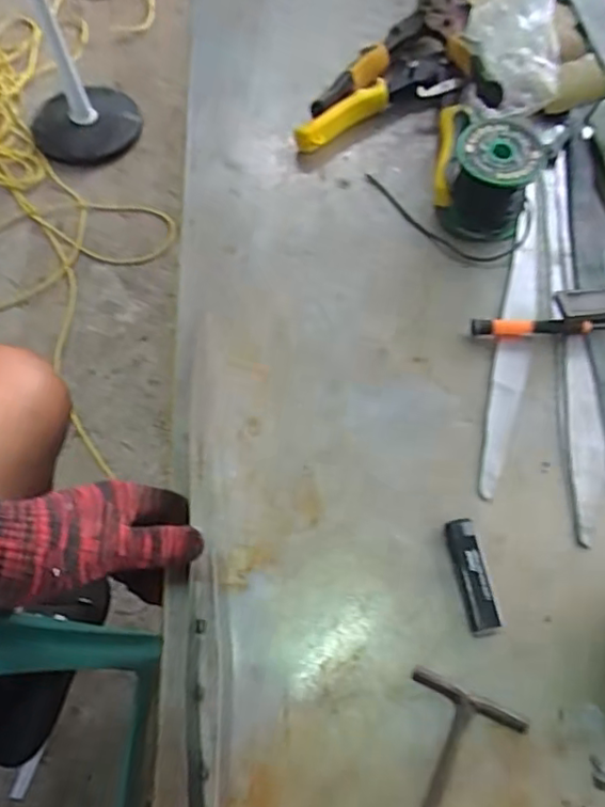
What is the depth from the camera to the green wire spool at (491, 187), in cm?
54.8
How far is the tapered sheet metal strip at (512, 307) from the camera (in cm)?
52.5
